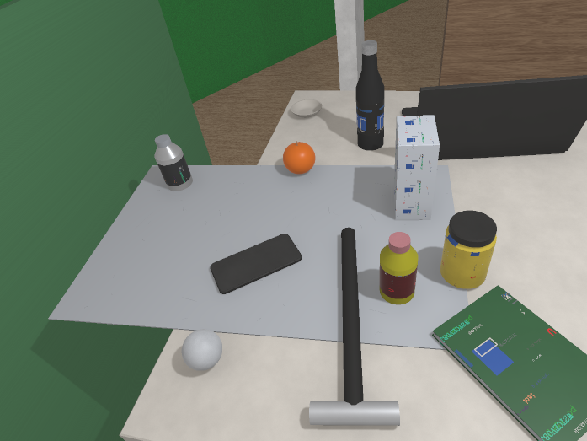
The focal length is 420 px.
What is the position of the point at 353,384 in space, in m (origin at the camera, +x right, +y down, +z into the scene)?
(0.077, 0.210, 0.541)

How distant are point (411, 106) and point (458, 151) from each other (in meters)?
0.252

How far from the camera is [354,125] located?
1035mm

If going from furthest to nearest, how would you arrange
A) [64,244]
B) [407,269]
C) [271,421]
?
[64,244] > [407,269] > [271,421]

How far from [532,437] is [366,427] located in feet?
0.638

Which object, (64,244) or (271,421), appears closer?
(271,421)

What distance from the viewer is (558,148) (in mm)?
840

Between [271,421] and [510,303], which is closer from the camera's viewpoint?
[271,421]

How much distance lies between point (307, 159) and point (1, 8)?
0.596 metres

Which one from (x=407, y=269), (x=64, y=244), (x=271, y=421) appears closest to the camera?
(x=271, y=421)

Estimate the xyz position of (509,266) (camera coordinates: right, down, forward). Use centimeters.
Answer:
(35.0, 7.3, 67.1)

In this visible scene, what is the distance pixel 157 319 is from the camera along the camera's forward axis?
2.266 feet

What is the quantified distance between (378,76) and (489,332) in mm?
532

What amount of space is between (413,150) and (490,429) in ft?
1.317

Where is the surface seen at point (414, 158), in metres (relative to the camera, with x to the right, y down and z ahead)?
(0.197, -0.102, 0.676)

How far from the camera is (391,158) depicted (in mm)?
919

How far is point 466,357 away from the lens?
0.559 m

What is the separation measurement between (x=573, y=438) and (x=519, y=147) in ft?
1.837

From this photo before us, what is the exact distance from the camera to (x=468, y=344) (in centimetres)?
57.2

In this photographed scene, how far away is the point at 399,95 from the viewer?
3.643ft

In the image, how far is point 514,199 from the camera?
77.7 centimetres

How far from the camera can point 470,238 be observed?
0.578m
